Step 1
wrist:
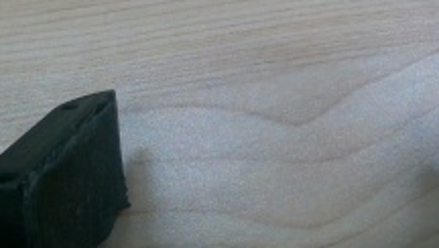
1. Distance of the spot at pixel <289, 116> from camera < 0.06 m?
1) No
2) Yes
1
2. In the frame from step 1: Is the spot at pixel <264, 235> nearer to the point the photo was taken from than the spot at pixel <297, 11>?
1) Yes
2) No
1
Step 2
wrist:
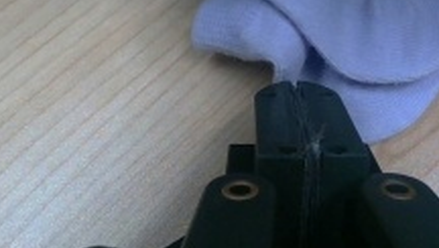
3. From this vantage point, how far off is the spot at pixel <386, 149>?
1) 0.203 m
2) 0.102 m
2
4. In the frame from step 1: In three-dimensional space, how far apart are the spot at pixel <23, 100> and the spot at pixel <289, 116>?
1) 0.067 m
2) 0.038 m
1
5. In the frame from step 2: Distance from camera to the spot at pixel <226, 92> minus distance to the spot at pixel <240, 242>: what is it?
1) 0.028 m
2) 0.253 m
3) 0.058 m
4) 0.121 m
3
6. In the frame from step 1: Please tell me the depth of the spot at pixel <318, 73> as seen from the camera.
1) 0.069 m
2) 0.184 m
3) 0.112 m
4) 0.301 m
3
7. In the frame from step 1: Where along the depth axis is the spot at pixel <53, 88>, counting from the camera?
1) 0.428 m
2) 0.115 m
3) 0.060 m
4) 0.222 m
2
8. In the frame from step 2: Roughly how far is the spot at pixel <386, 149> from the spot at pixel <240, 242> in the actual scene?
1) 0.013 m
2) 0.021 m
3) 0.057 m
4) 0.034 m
3
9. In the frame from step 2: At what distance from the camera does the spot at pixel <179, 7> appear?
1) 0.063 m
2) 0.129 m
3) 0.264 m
2
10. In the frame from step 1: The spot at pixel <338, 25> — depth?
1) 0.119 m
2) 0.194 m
1
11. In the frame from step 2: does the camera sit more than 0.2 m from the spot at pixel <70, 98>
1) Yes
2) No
2
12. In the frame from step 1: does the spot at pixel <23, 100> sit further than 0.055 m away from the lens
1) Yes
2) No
1
